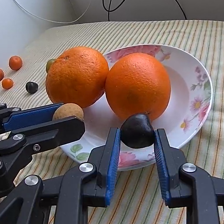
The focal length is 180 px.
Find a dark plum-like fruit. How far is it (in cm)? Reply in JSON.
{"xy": [137, 131], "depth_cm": 11.4}
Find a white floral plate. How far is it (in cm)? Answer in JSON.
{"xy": [195, 67], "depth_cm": 19.6}
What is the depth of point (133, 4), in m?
0.497
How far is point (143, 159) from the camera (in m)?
0.132
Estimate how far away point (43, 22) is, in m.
0.522
